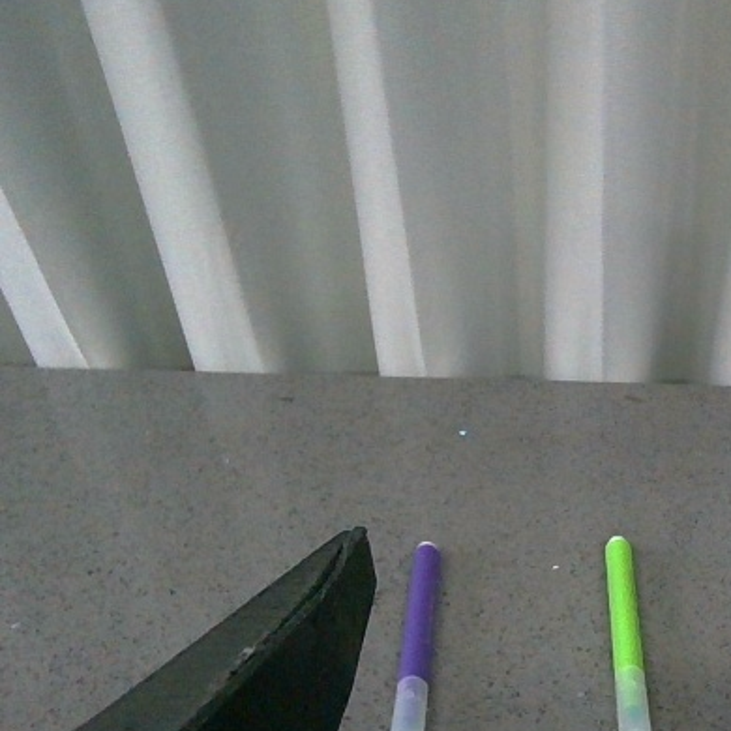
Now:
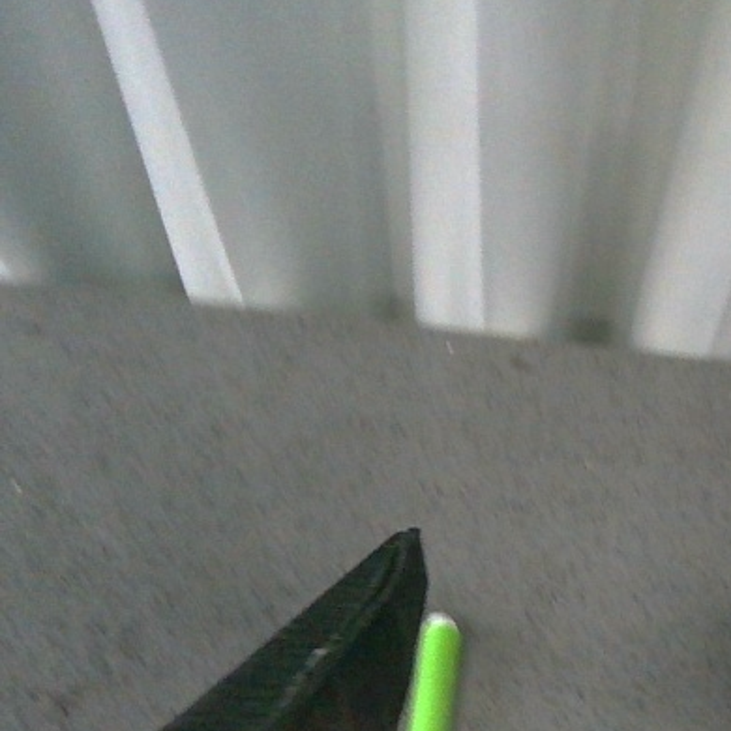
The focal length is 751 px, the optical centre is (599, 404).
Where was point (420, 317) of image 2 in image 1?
[552, 373]
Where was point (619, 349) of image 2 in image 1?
[703, 384]
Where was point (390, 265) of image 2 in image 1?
[525, 341]
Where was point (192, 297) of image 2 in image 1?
[385, 372]
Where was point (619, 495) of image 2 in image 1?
[723, 470]
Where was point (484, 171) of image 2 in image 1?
[603, 254]
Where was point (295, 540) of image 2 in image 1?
[500, 506]
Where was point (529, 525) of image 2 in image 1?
[662, 491]
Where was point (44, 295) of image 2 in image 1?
[285, 379]
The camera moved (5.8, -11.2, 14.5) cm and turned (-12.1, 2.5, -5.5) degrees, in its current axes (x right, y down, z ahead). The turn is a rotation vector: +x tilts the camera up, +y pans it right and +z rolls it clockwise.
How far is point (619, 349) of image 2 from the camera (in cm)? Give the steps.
Same point in image 1: (703, 384)
Lens distortion: small
With the camera's turn undone = (703, 384) rotated by (12.1, -2.5, 5.5) degrees = (681, 232)
Parallax in y = 232 - 349 = -117 px
Pixels from centre = 232 - 404 = -172 px
Depth = (focal length * move down - pixels from centre * move ahead) / parallax = (751 * (-11.2) - (-172) * 14.5) / (-117) = (-8411.2 - (-2494)) / (-117) = -5917.2 / (-117) = 50.6 cm
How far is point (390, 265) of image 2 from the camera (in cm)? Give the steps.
Same point in image 1: (525, 341)
Lens distortion: small
With the camera's turn undone = (525, 341) rotated by (12.1, -2.5, 5.5) degrees = (502, 166)
Parallax in x = 502 - 390 = 112 px
Pixels from centre = 502 - 599 = -97 px
Depth = (focal length * move right - pixels from centre * move ahead) / parallax = (751 * 5.8 - (-97) * 14.5) / 112 = (4355.8 - (-1406.5)) / 112 = 5762.3 / 112 = 51.4 cm
